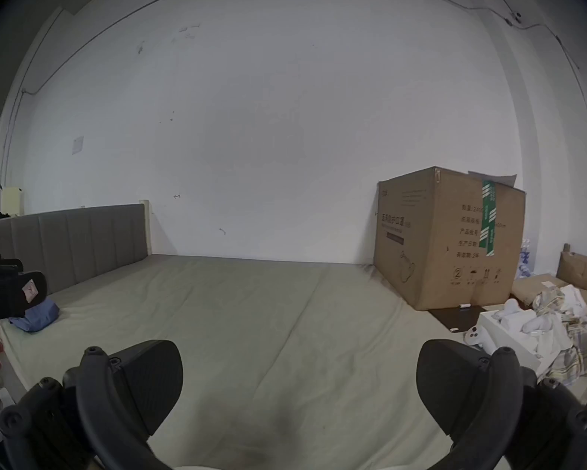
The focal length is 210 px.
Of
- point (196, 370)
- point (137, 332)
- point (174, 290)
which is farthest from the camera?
point (174, 290)

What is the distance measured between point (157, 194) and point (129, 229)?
12.57 inches

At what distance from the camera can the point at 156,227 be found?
129.2 centimetres

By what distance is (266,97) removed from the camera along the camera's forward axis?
1136 mm

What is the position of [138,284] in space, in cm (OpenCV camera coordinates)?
(-67.9, 21.0, 74.8)

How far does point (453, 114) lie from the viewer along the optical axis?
103.0 centimetres

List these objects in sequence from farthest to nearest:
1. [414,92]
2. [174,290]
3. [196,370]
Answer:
[414,92], [174,290], [196,370]

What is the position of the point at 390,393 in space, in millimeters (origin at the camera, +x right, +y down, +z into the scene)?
(186, 303, 302)

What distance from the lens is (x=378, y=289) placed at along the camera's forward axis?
0.831 m

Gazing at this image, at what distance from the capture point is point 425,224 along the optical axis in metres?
0.642

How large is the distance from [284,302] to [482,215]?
0.793 meters

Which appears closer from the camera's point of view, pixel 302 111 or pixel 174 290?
pixel 174 290

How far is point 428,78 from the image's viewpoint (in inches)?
39.56

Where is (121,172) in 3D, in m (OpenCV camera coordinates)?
(-1.335, -0.498, 1.245)

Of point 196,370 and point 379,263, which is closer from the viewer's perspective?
point 196,370

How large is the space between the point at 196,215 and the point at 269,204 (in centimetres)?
48.1

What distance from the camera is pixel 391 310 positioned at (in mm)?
641

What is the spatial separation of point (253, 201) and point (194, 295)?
0.679 metres

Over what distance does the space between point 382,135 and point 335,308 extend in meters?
1.037

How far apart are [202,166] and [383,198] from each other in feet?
3.633

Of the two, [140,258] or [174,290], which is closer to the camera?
[174,290]

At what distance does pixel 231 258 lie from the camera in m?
1.290

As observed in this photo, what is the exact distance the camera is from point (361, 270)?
110.8cm
